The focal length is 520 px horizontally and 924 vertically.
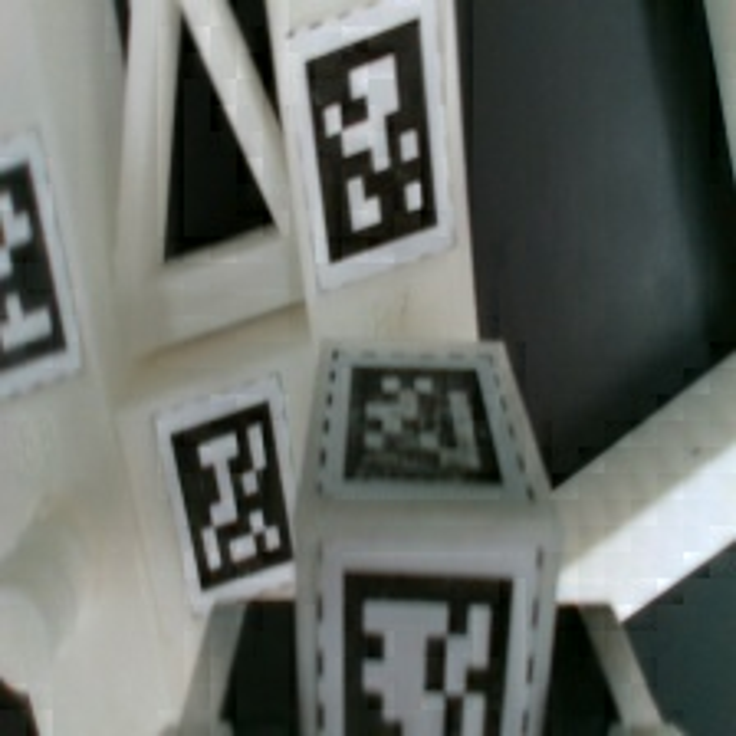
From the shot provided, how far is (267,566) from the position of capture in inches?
5.39

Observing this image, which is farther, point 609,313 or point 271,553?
point 609,313

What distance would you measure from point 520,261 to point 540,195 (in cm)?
1.5

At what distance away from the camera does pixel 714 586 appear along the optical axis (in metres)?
0.216

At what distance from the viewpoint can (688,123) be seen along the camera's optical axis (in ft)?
0.604

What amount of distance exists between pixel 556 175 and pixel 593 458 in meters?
0.066

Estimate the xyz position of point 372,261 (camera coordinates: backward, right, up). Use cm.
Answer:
(-12.6, 0.0, 1.4)

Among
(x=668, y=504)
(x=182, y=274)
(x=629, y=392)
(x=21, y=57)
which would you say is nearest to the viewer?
(x=21, y=57)

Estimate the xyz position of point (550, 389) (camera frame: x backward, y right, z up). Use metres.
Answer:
(-0.202, 0.069, -0.006)

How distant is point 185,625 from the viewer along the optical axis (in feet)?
0.457

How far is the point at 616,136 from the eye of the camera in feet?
0.607

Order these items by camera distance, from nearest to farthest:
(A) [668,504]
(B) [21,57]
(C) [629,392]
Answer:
(B) [21,57] → (A) [668,504] → (C) [629,392]

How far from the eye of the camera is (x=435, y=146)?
12.1 centimetres

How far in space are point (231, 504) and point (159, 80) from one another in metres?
0.063

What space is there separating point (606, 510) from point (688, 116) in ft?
0.275

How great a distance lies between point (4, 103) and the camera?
114mm

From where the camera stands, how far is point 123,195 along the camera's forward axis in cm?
13.2

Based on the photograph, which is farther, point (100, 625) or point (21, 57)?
point (100, 625)

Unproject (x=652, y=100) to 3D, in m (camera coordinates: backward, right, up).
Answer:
(-0.183, 0.098, 0.052)

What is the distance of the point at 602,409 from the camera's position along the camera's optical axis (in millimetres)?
203

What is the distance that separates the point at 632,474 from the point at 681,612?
0.056 meters
